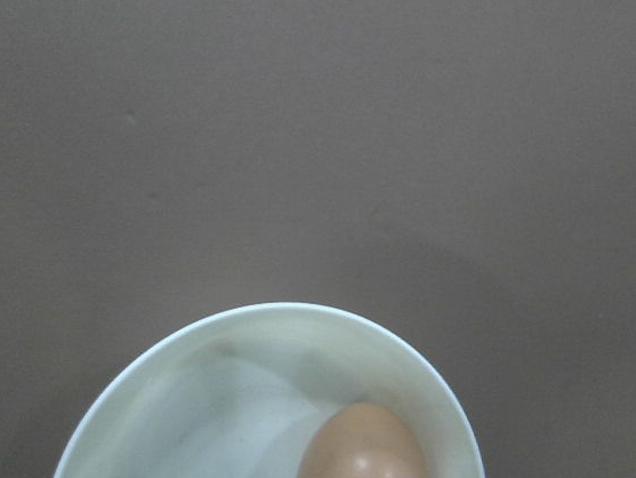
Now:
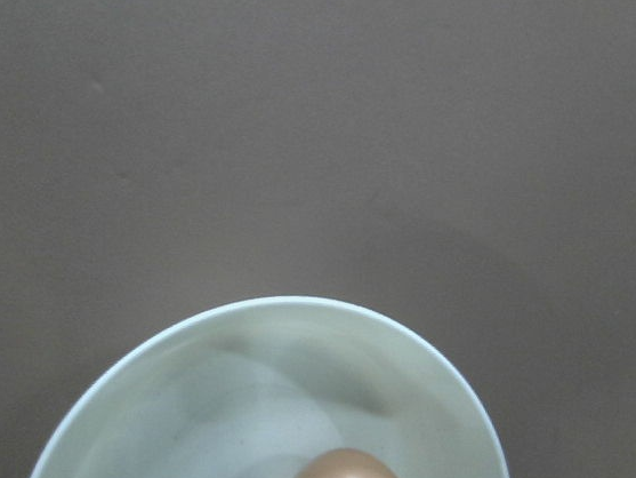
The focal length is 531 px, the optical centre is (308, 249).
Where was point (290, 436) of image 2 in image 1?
[289, 433]
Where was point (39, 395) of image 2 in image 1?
[63, 396]
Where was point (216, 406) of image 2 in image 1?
[221, 406]
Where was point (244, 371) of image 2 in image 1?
[247, 374]
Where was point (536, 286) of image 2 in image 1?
[514, 296]
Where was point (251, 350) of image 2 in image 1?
[253, 355]
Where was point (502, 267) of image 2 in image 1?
[483, 278]
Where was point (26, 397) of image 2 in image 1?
[52, 398]
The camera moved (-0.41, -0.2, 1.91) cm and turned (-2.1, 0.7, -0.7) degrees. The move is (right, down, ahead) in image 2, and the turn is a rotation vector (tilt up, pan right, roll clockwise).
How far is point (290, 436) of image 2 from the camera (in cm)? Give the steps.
Match in image 1: (289, 433)
Lens distortion: small
Corrected for the turn = (289, 433) rotated by (2.1, -0.7, 0.7) degrees = (281, 411)
Parallax in y = 411 - 436 = -25 px
Pixels from centre = 411 - 249 = 162 px
Depth = (focal length × move down - pixels from centre × move ahead) / parallax = (531 × (-0.2) - 162 × 1.91) / (-25) = (-106.2 - 309.42) / (-25) = -415.62 / (-25) = 16.6 cm
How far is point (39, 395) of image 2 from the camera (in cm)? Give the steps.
Match in image 1: (63, 396)
Lens distortion: small
Corrected for the turn = (63, 396) rotated by (2.1, -0.7, 0.7) degrees = (56, 373)
Parallax in y = 373 - 395 = -22 px
Pixels from centre = 373 - 249 = 124 px
Depth = (focal length × move down - pixels from centre × move ahead) / parallax = (531 × (-0.2) - 124 × 1.91) / (-22) = (-106.2 - 236.84) / (-22) = -343.04 / (-22) = 15.6 cm
